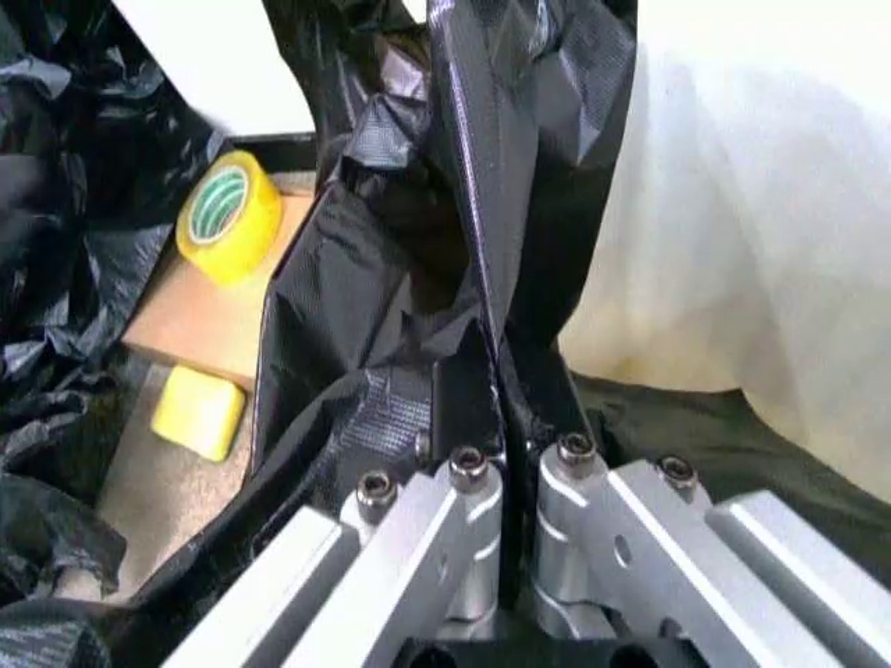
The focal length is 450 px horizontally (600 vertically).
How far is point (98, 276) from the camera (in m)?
0.553
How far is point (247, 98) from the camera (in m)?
0.605
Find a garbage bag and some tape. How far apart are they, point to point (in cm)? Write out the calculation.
Garbage bag: at (103, 149), depth ≈ 58.0 cm
Tape: at (220, 244), depth ≈ 51.6 cm
Difference across the image ≈ 20.9 cm
Depth difference = 58.0 - 51.6 = 6.4 cm
Straight-line distance = √(difference across the image² + depth difference²) = √(20.9² + 6.4²) = 21.9 cm
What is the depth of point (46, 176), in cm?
50.7
